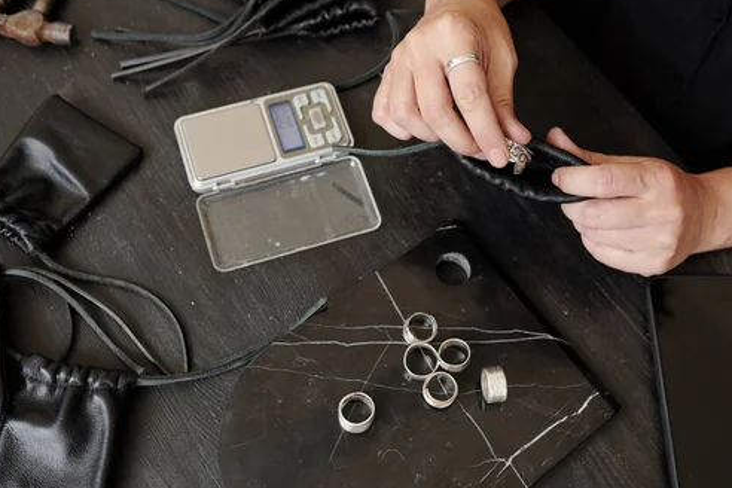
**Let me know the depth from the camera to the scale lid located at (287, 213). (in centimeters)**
Roughly 66.5 cm from the viewpoint.

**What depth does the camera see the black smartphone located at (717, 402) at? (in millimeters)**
Roughly 630 mm.

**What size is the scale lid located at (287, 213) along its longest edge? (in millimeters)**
I'd say 108 mm.

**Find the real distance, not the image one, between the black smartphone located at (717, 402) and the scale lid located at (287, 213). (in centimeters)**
Looks like 28.8 cm.

